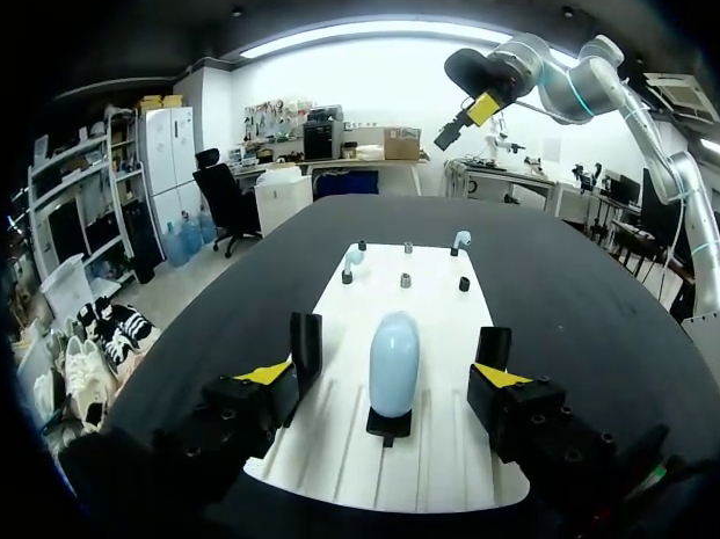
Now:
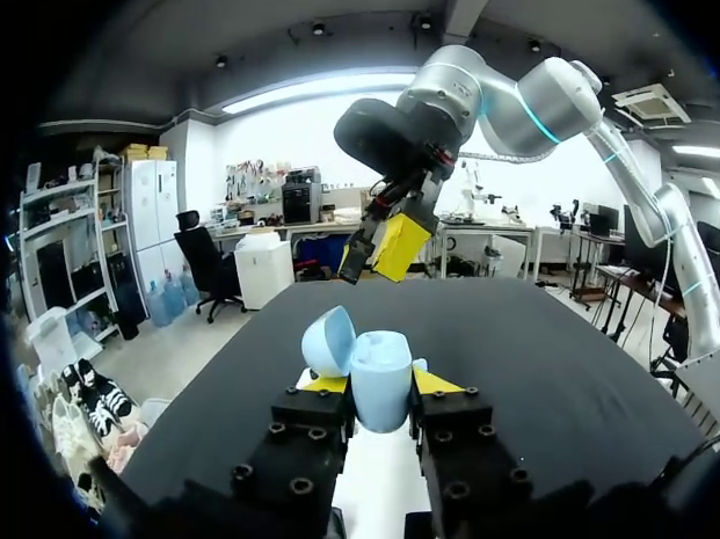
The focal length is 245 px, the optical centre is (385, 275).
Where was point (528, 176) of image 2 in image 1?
[552, 133]
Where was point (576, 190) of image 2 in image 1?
[600, 157]
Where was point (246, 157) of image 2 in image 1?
[265, 98]
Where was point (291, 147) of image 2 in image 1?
[313, 87]
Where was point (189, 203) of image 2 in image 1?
[206, 145]
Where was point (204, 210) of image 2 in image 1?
[223, 149]
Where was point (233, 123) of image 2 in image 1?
[251, 67]
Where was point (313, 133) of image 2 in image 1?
[336, 74]
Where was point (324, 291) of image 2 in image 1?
[358, 200]
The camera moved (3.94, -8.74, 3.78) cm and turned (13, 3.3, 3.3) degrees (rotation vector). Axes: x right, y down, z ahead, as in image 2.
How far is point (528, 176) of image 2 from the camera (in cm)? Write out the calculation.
Match in image 1: (552, 133)
Lens distortion: too large to triangulate
Depth by eye ≈ 267.1 cm
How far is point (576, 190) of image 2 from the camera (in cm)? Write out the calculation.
Match in image 1: (600, 157)
Lens distortion: too large to triangulate
Depth by eye ≈ 263.5 cm
